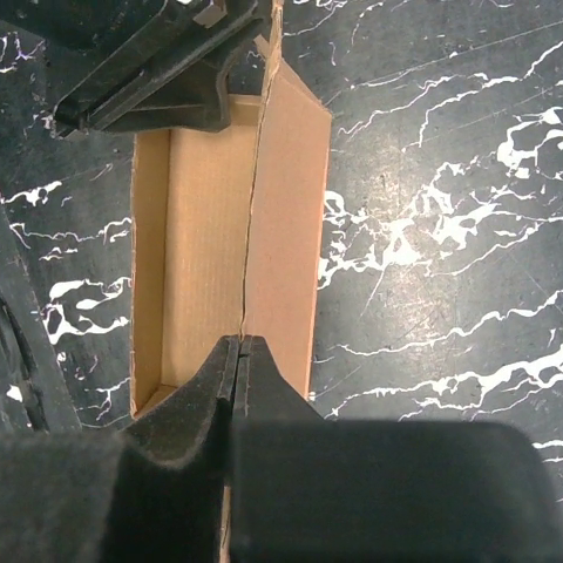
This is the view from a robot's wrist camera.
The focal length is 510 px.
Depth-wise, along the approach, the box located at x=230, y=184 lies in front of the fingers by 16 cm.
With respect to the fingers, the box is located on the left.
